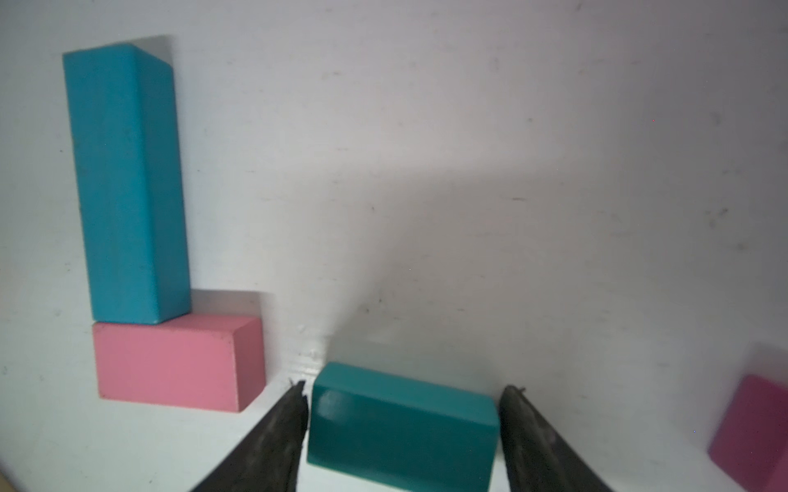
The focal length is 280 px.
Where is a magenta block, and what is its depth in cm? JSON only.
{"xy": [193, 361], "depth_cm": 9.6}
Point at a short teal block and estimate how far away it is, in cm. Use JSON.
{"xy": [403, 433], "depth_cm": 8.5}
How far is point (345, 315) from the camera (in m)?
0.10
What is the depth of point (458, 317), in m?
0.10
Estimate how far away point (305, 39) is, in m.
0.09
